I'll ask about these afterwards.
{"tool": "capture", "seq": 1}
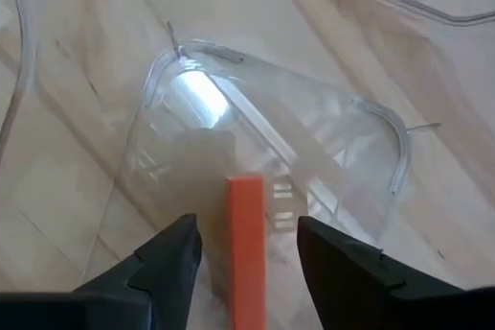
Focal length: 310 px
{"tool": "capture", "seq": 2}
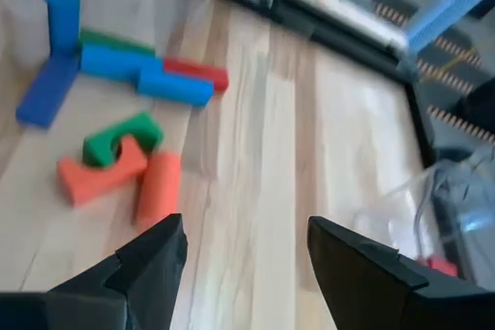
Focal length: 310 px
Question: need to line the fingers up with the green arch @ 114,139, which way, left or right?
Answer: left

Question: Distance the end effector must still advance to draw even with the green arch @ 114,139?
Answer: 15.3 cm

